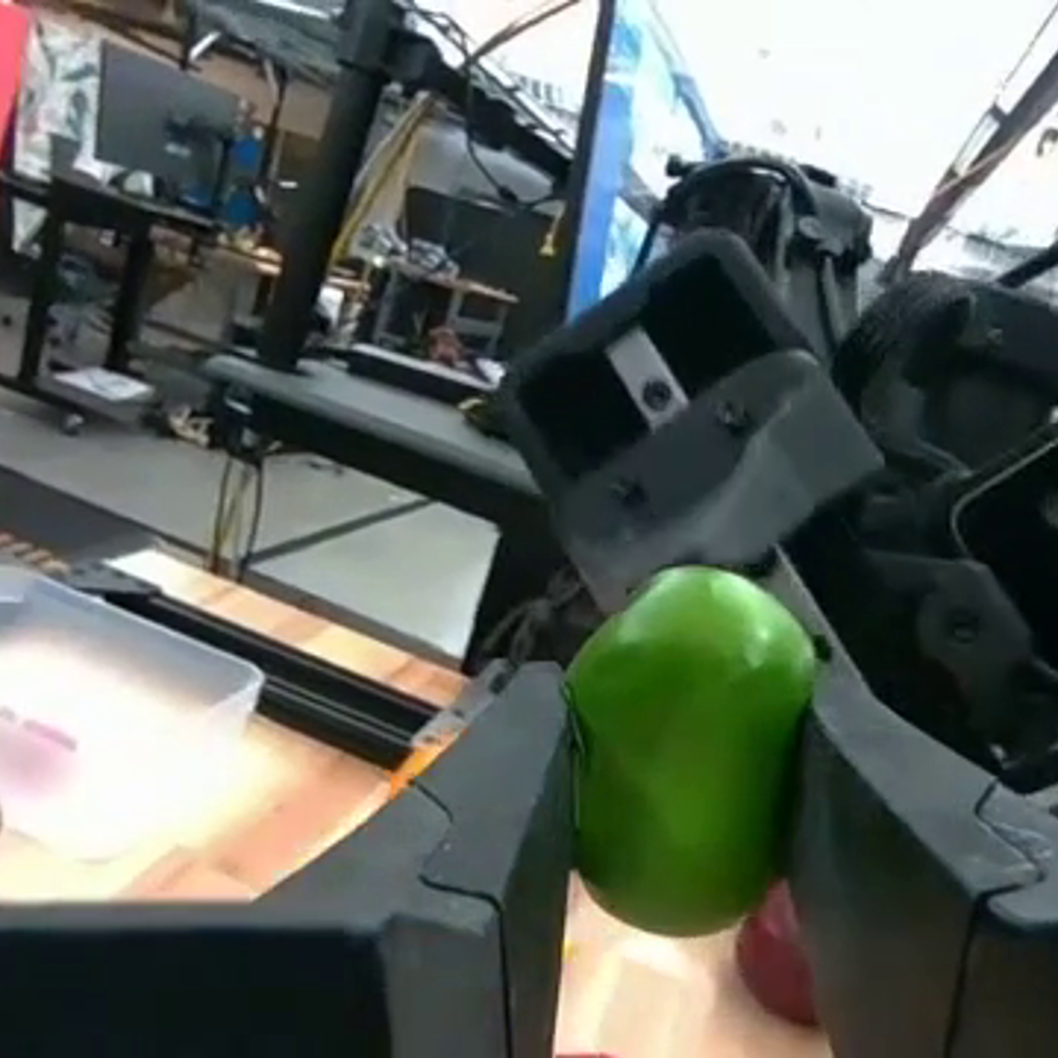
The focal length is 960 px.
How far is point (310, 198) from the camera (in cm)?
100.3
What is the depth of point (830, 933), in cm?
8.3
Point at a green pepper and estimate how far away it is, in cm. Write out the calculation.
Pixel: (686, 747)
Opposite edges: (643, 929), (712, 568)
Size in the image = sqrt((712 - 643)^2 + (929 - 568)^2) = 368 px
Real size ≈ 3.7 cm
Depth = focal length * real size / size in the image = 960 * 3.7 / 368 = 9.7 cm
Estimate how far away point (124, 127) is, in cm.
361.0
